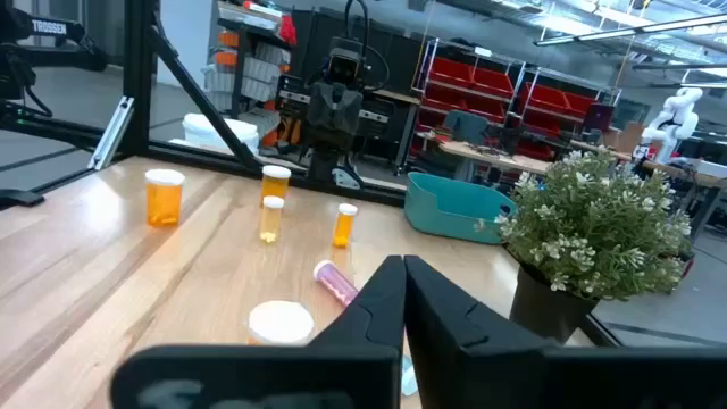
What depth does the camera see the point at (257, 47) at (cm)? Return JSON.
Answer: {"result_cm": 278.0}
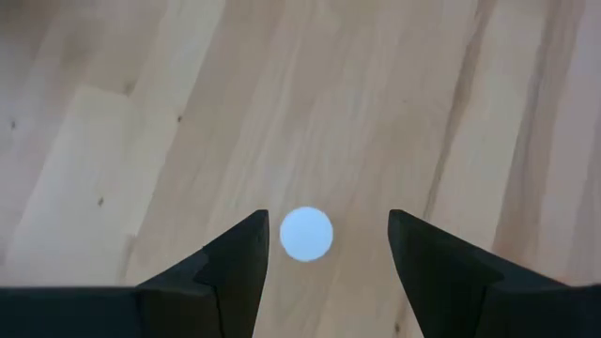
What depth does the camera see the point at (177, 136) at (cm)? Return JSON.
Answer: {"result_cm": 22.7}
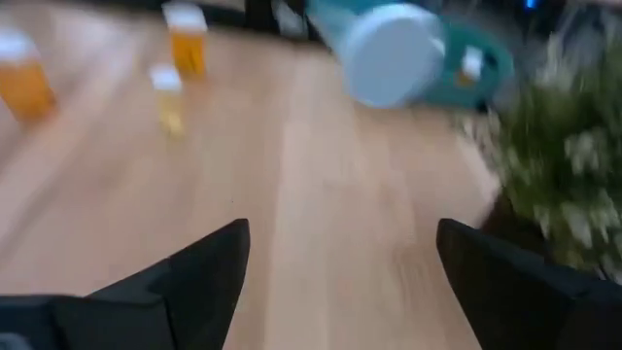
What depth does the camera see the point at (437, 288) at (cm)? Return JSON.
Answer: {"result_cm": 27.0}
